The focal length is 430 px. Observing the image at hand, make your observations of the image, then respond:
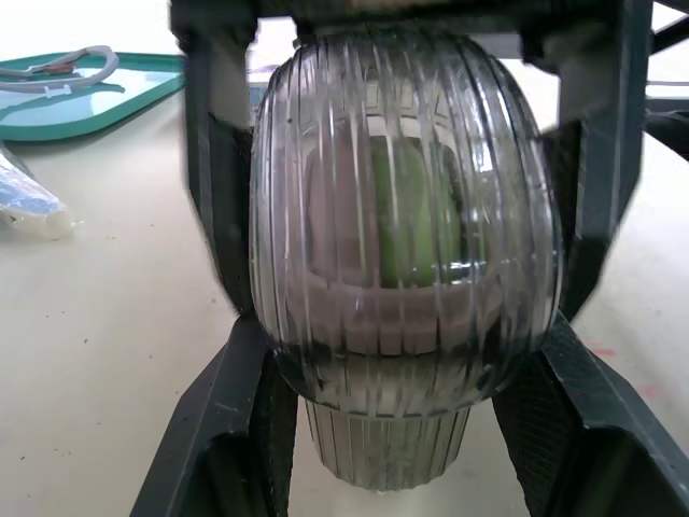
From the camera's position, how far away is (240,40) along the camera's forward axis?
0.08 meters

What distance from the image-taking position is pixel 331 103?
0.06 metres

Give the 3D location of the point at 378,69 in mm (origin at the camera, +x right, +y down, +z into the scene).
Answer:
(5, -30, 66)

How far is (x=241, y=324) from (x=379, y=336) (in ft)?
0.10

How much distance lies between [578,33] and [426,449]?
83mm

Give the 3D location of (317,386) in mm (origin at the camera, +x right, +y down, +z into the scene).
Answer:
(-4, 19, 65)

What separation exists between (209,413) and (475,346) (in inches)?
1.58

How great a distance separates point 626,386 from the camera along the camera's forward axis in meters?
0.06

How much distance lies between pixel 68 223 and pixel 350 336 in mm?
232

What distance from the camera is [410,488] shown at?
97 millimetres

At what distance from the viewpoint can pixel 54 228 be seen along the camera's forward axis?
0.23m

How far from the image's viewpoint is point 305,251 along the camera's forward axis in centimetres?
6.0

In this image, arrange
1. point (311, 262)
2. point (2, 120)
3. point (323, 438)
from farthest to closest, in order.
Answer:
point (2, 120)
point (323, 438)
point (311, 262)

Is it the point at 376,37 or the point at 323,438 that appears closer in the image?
the point at 376,37

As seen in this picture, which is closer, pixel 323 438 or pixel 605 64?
pixel 605 64

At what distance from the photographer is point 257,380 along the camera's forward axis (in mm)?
67

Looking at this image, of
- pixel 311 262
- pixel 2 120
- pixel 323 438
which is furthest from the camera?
pixel 2 120

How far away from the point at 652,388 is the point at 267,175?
0.16m

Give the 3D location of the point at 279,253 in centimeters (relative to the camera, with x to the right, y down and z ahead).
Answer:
(-1.0, -0.1, 6.2)

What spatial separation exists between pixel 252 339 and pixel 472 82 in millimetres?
56

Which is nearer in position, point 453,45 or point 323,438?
point 453,45

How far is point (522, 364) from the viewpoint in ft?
0.22

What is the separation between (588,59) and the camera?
0.07m
